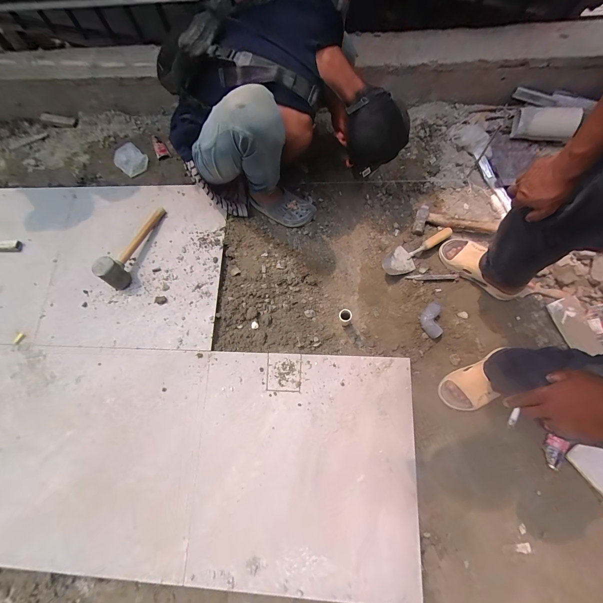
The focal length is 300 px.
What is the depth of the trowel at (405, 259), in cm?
95.2
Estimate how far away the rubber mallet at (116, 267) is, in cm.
95.2
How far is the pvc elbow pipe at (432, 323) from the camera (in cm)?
90.2
